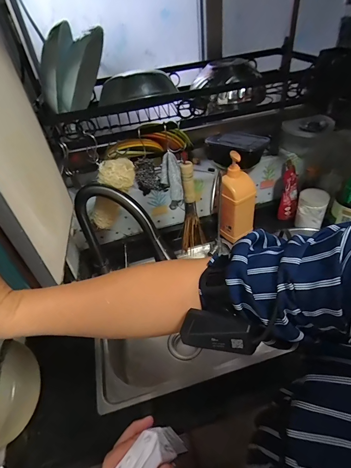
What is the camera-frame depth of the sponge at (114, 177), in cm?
58.2
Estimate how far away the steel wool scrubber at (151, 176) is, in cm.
59.2
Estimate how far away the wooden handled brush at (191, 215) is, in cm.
66.9
